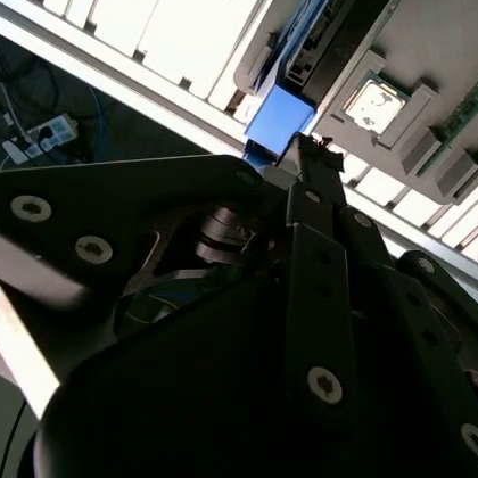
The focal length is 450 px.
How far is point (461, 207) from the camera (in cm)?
38.0
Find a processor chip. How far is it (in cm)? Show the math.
Position in the image: (373, 105)
Opposite edges: (359, 124), (390, 87)
Span in pixels = sqrt((390 - 359)^2 + (124 - 87)^2) = 48 px
Physical span: about 3.4 cm
Depth = focal length * physical span / span in pixels = 450 * 3.4 / 48 = 31.9 cm
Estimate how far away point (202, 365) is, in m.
0.068
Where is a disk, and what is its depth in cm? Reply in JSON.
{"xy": [278, 124], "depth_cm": 18.9}
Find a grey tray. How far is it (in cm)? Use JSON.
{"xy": [472, 10], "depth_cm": 29.7}
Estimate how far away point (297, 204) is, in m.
0.119
